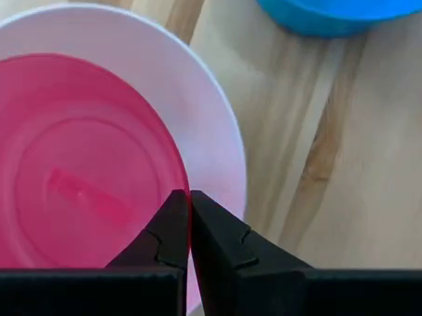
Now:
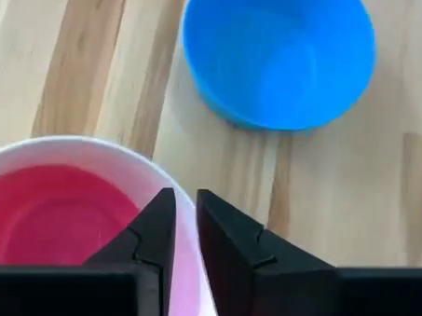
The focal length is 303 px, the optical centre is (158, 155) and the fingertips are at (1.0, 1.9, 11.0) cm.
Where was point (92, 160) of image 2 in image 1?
[113, 44]
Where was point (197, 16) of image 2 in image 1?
out of view
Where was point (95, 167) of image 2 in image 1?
[115, 57]
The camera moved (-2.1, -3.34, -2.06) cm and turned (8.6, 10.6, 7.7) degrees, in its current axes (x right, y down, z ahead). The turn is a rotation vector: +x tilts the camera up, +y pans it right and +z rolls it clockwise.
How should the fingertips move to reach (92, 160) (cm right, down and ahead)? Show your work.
In image 1: (113, 44)
Lens distortion: small
Corrected for the turn = (113, 44) rotated by (-8.6, -10.6, -7.7) degrees = (45, 100)
Shift in y = 100 - 160 = -60 px
Pixels from centre = 100 - 155 = -55 px
Depth = (focal length × move down - pixels from centre × move ahead) / shift = (303 × (-3.34) - (-55) × (-2.06)) / (-60) = (-1012.02 - 113.3) / (-60) = -1125.32 / (-60) = 18.8 cm
Right of the camera = (x - centre x) × depth / focal length = (92 - 158) × 18.8 / 303 = -4.1 cm
Down from the camera = (y - centre y) × depth / focal length = (160 - 155) × 18.8 / 303 = 0.3 cm
From the fingertips = (right, down, depth) - fingertips = (-4.1, 0.3, 18.8) - (1.0, 1.9, 11.0) = (-5.1, -1.6, 7.8) cm
Would the fingertips close on that exact spot? no
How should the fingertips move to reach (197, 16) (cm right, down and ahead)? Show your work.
In image 1: out of view, so can't triangulate
Estimated depth ≈ 20.5 cm
Right of the camera = (x - centre x) × depth / focal length = (197 - 158) × 20.5 / 303 = 2.6 cm
Down from the camera = (y - centre y) × depth / focal length = (16 - 155) × 20.5 / 303 = -9.4 cm
From the fingertips = (right, down, depth) - fingertips = (2.6, -9.4, 20.5) - (1.0, 1.9, 11.0) = (1.6, -11.3, 9.5) cm
Would the fingertips close on that exact spot? no
